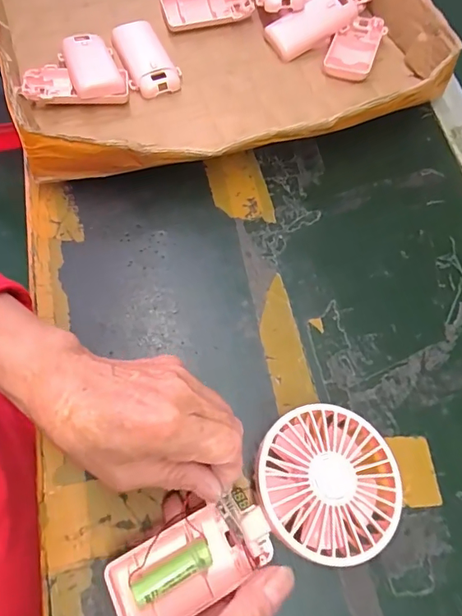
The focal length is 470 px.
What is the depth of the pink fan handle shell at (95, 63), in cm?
44.3
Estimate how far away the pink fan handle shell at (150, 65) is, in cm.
46.4
